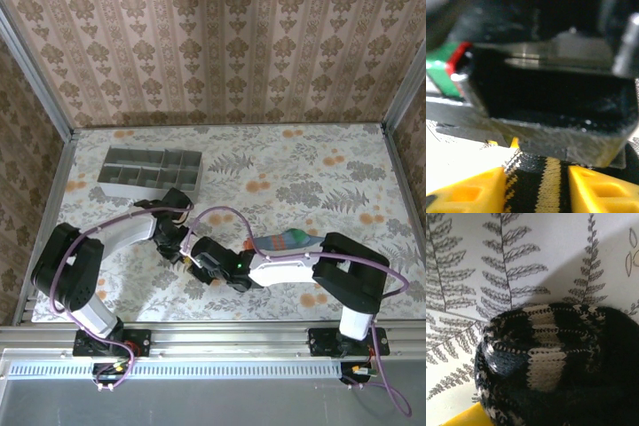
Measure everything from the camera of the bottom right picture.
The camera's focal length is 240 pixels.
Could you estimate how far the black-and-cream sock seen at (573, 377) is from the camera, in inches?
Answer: The camera is 3.4 inches from the black-and-cream sock seen at (573, 377).
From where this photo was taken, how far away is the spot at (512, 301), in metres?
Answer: The depth is 0.086 metres.
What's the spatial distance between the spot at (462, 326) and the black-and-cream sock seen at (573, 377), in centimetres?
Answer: About 4.5 centimetres, straight-line.
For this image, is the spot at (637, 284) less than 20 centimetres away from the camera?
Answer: yes
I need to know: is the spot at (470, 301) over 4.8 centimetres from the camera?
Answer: yes
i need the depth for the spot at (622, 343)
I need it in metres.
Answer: About 0.096 metres.
